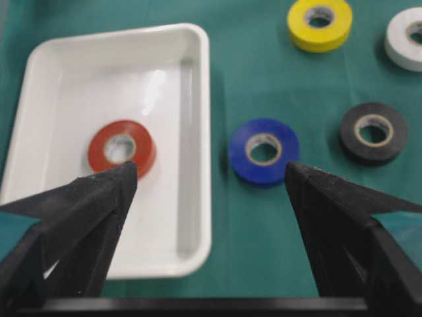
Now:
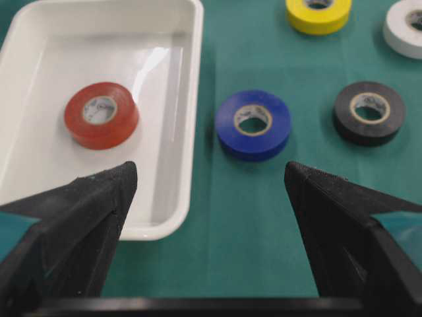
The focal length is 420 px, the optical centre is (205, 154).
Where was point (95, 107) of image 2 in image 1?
[115, 146]
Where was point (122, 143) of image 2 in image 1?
[144, 177]
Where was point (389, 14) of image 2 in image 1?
[389, 28]
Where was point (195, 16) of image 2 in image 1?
[201, 49]
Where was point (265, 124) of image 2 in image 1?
[275, 152]
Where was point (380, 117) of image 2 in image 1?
[384, 139]
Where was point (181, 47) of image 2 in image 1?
[190, 76]
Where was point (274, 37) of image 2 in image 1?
[278, 59]
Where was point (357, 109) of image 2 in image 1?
[361, 132]
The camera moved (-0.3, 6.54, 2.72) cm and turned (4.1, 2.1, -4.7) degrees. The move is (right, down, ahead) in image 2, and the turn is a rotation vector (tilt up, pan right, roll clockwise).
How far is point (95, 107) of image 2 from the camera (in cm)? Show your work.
Match in image 1: (115, 146)
Lens distortion: small
With the camera's turn undone = (115, 146) rotated by (-4.1, -2.1, 4.7) degrees = (98, 168)
Shift in y = 168 - 107 = 61 px
Pixels from centre = 168 - 154 = 14 px
Depth = (focal length * move down - pixels from centre * move ahead) / shift = (420 * 6.54 - 14 * 2.72) / 61 = (2746.8 - 38.08) / 61 = 2708.72 / 61 = 44.4 cm
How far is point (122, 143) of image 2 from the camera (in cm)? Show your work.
Match in image 1: (144, 177)
Lens distortion: small
With the camera's turn undone = (144, 177) rotated by (-4.1, -2.1, 4.7) degrees = (125, 202)
Shift in y = 202 - 143 = 59 px
Pixels from centre = 202 - 154 = 48 px
Depth = (focal length * move down - pixels from centre * move ahead) / shift = (420 * 6.54 - 48 * 2.72) / 59 = (2746.8 - 130.56) / 59 = 2616.24 / 59 = 44.3 cm
